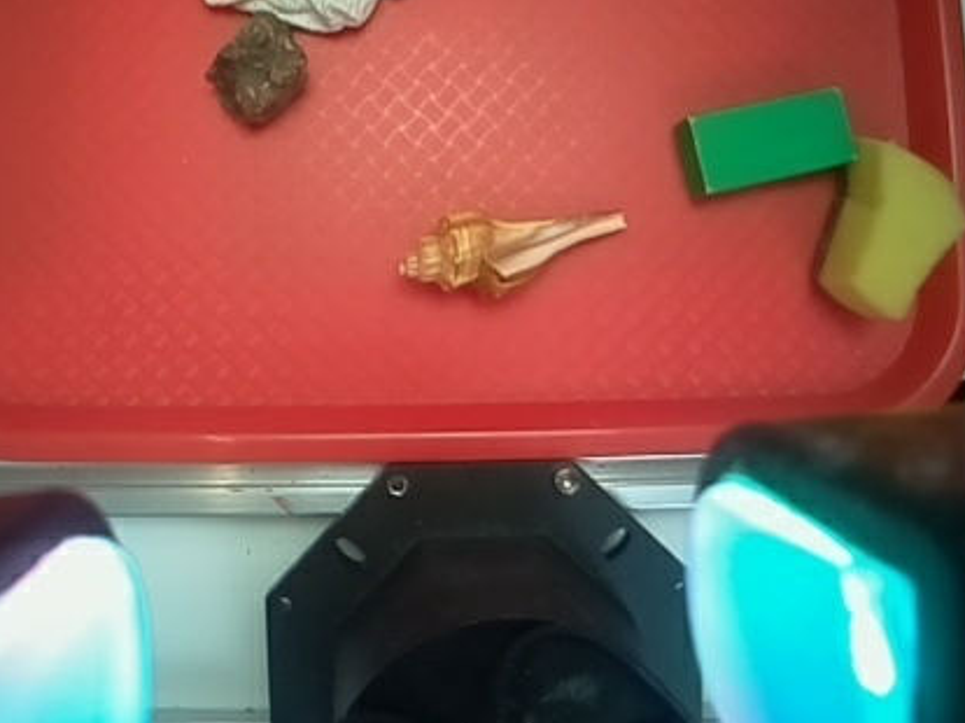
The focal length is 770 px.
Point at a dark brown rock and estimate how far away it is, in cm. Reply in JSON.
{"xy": [257, 71], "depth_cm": 27.4}
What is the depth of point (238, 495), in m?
0.275
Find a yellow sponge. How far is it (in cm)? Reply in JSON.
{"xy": [886, 229], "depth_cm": 26.9}
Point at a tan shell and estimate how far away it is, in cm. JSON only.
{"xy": [506, 248], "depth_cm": 27.0}
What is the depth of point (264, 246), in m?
0.280
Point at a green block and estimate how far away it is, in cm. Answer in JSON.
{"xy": [770, 141], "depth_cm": 27.9}
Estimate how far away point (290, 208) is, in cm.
28.1
